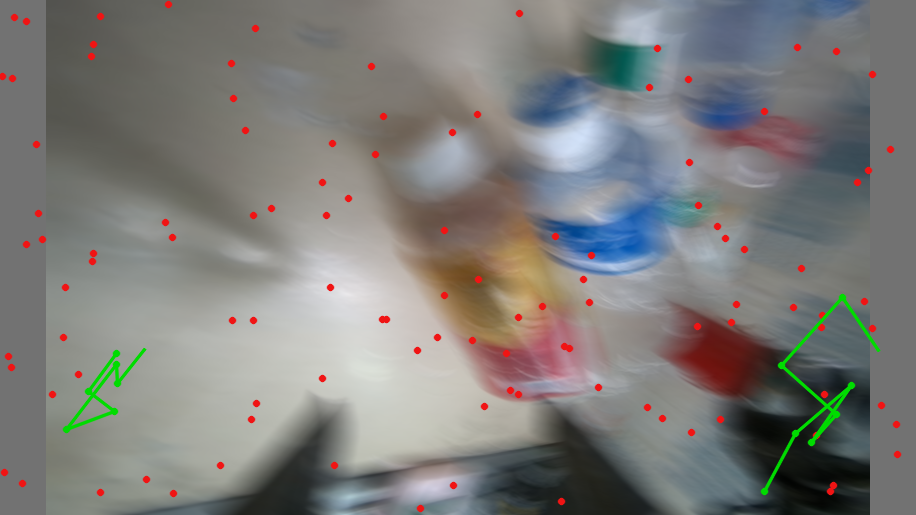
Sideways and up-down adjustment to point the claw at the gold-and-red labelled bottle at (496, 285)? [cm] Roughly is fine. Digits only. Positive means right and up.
(2, 3)
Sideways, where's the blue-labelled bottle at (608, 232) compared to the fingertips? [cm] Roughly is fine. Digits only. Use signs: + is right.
8
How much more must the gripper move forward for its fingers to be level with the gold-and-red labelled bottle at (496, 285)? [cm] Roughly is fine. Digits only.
3
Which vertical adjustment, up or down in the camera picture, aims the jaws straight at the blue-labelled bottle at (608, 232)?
up
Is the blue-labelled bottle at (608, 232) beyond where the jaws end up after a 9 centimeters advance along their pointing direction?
No.
